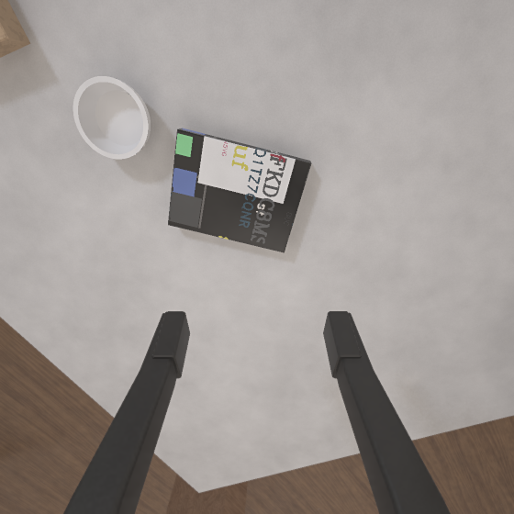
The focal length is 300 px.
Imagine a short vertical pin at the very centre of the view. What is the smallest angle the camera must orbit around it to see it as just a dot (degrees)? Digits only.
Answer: 27
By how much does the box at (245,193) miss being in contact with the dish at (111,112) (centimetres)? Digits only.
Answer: 1.9
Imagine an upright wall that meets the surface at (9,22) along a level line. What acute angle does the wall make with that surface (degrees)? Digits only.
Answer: 0
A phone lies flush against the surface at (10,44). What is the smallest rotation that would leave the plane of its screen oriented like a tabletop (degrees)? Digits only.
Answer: 90
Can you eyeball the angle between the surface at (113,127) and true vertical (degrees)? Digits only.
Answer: 90
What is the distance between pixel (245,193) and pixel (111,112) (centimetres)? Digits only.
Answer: 11.5
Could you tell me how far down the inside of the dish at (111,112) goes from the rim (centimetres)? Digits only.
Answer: 1.4
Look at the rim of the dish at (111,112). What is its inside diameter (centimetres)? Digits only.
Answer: 4.6
